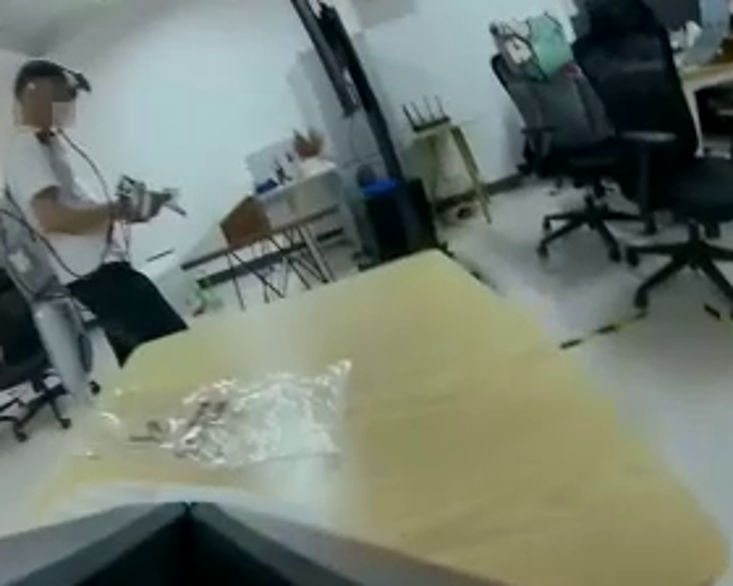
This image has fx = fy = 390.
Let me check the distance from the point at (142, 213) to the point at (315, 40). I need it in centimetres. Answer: ~84.9 cm
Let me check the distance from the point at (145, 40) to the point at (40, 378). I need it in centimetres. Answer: ~293.7 cm
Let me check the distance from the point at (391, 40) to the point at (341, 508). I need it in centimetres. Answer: ~342.1 cm
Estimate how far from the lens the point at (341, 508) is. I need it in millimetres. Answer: ~288 mm
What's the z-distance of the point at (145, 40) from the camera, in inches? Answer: ~106.3 in
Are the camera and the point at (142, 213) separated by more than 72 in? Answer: no
